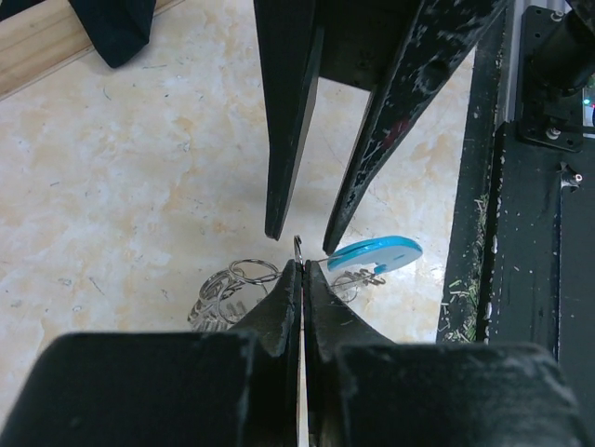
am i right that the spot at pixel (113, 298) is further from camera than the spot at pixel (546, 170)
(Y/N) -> N
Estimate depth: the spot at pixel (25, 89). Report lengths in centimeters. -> 34.9
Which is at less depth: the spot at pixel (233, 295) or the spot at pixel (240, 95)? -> spot at pixel (233, 295)
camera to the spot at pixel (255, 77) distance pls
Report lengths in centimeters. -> 37.9
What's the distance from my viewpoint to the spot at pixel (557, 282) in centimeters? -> 33.0
